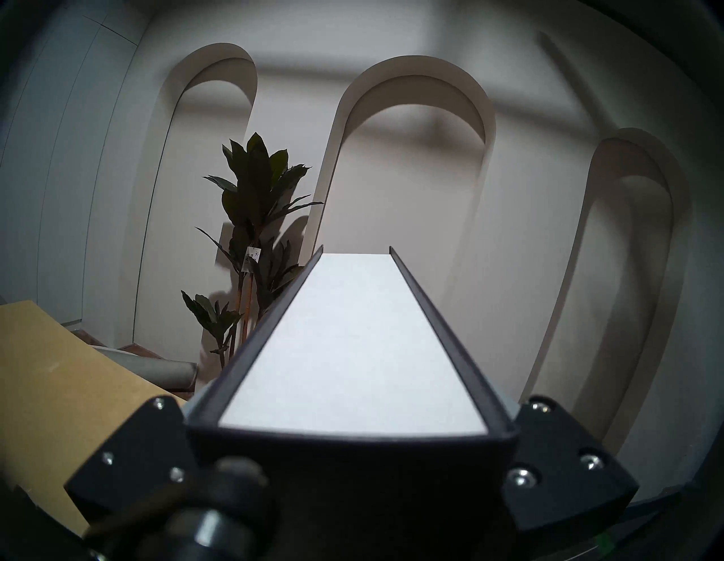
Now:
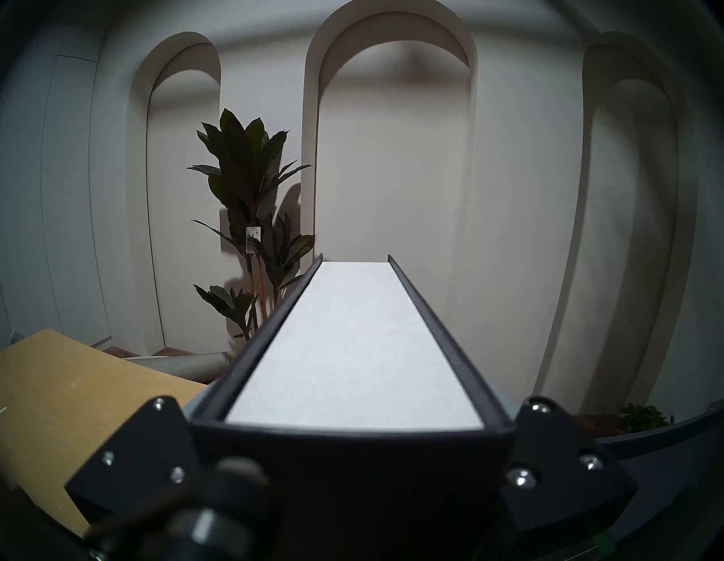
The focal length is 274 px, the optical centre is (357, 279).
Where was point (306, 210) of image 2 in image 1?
[308, 242]
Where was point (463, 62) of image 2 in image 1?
[480, 138]
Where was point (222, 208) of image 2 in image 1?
[227, 222]
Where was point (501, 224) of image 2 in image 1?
[489, 292]
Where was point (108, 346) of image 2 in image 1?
[77, 328]
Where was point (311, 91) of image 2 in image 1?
[336, 134]
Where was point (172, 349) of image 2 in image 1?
[139, 347]
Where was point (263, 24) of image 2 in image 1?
[305, 59]
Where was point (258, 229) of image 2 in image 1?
[258, 250]
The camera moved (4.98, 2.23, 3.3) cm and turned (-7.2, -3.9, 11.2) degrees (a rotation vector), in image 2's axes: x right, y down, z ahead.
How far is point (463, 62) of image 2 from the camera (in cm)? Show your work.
In image 1: (480, 138)
Lens distortion: too large to triangulate
Depth by eye ≈ 121.8 cm
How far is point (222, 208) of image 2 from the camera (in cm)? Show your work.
In image 1: (227, 222)
Lens distortion: small
With the camera's turn undone = (227, 222) rotated by (7.2, 3.9, -11.2) degrees = (234, 212)
Shift in x = 234 - 222 = 12 px
Pixels from centre = 234 - 357 = -123 px
Depth = (focal length * move right - pixels from centre * move ahead) / shift = (274 * 4.98 - (-123) * 3.3) / 12 = (1364.52 - (-405.9)) / 12 = 1770.42 / 12 = 147.5 cm
